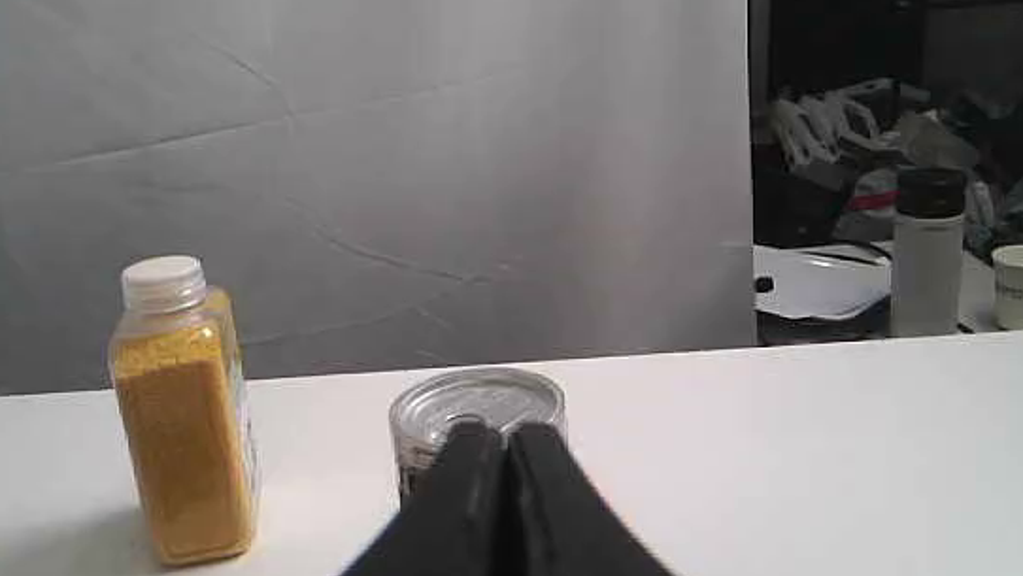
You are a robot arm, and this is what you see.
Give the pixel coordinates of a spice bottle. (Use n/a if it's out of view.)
(x=184, y=418)

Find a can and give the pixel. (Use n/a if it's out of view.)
(x=457, y=401)

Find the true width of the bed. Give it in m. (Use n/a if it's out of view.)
n/a

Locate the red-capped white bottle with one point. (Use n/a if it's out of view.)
n/a

